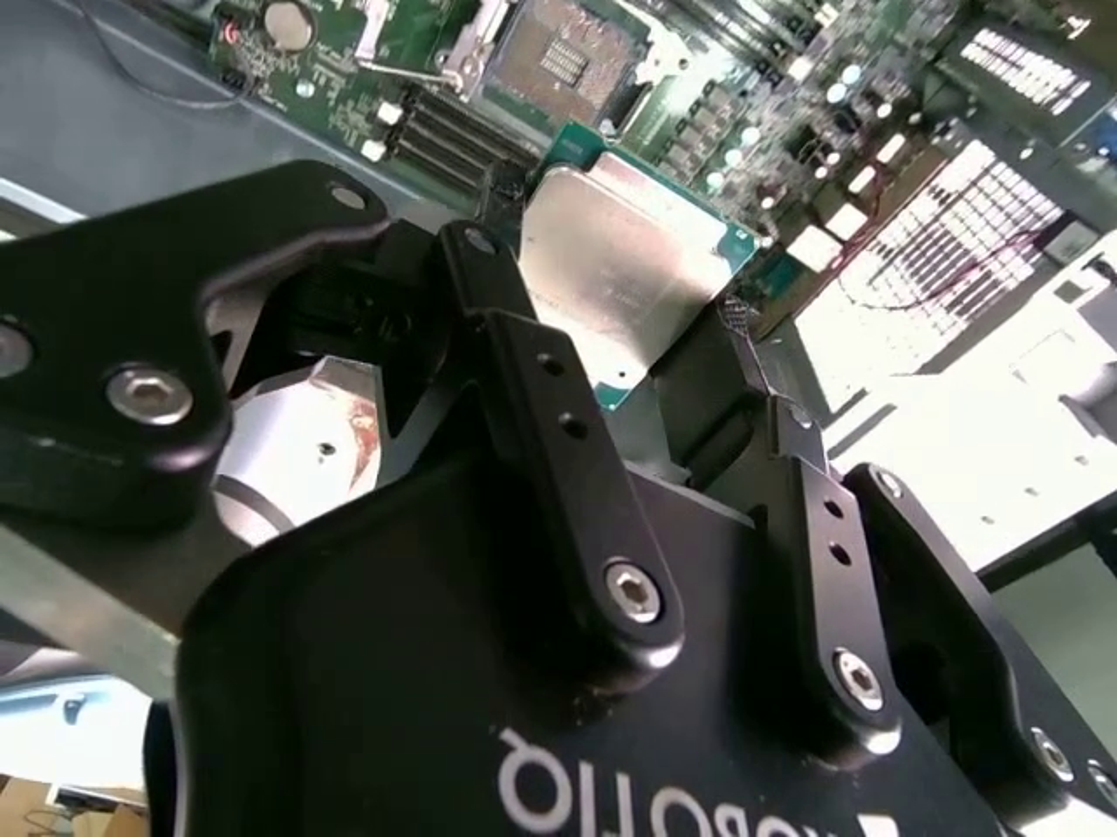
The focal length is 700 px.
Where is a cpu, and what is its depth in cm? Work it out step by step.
Pixel: (629, 262)
Edge pixels: (534, 190), (686, 326)
Size in the image = sqrt((686 - 534)^2 + (326 - 190)^2) = 204 px
True size: about 4.5 cm
Distance from the camera = focal length * true size / size in the image = 700 * 4.5 / 204 = 15.4 cm
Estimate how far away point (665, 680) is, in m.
0.07
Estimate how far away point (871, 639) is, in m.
0.09
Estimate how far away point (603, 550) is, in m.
0.07
